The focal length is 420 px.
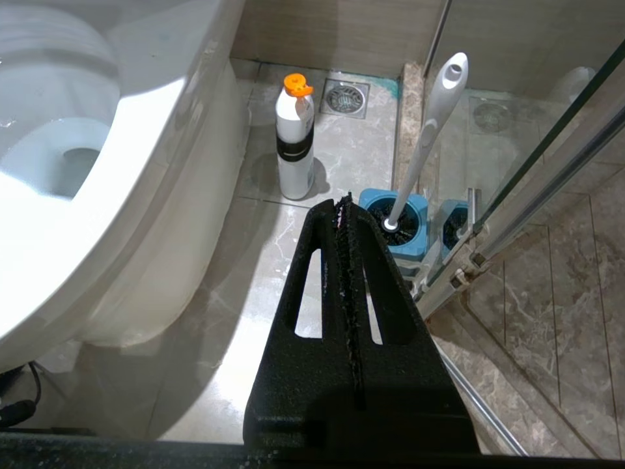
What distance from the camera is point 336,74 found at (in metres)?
0.938

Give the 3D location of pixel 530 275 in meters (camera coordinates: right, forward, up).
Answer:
(0.374, 0.725, -0.070)

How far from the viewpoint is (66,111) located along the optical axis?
537mm

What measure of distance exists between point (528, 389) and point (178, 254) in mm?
572

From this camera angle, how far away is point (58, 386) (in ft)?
2.141

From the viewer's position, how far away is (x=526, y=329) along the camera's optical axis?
67.6 centimetres

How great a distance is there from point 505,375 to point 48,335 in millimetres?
599

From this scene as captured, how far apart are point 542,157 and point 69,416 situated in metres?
0.726

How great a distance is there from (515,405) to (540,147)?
454 mm

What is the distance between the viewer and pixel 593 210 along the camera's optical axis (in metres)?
0.774

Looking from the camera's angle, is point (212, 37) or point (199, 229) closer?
point (212, 37)

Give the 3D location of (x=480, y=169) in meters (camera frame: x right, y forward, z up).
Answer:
(0.163, 0.408, 0.063)

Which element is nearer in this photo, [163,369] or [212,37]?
[212,37]

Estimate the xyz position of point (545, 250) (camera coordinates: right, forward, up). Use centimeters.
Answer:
(41.2, 74.9, -2.9)

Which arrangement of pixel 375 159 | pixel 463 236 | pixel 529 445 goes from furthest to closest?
pixel 375 159 > pixel 529 445 > pixel 463 236

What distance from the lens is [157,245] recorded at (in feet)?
1.622

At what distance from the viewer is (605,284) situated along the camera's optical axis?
724mm

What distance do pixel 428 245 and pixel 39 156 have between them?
1.772 feet

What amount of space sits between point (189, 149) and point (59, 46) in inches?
8.28

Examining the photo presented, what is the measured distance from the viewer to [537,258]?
740 mm

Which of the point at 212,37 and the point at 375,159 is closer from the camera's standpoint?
the point at 212,37

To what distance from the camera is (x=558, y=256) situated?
743 mm

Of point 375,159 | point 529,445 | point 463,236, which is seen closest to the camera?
point 463,236
